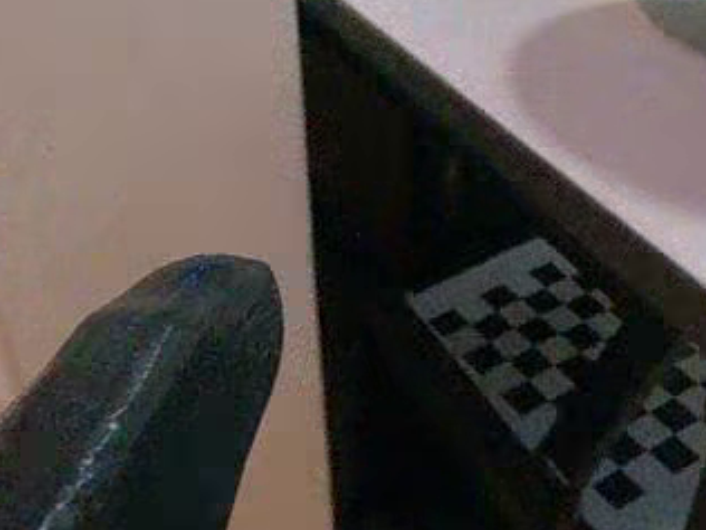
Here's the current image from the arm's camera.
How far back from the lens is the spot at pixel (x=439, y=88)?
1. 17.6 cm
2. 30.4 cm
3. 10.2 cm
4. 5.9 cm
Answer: 2.
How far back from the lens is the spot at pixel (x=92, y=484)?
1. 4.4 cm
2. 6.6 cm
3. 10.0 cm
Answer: 2.
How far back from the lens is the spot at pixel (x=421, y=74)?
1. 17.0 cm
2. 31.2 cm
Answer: 2.
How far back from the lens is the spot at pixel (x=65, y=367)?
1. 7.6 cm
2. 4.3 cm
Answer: 1.
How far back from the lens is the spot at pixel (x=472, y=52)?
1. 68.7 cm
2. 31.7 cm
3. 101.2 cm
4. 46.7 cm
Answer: 2.
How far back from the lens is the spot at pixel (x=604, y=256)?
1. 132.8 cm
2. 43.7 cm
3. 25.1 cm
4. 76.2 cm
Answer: 3.
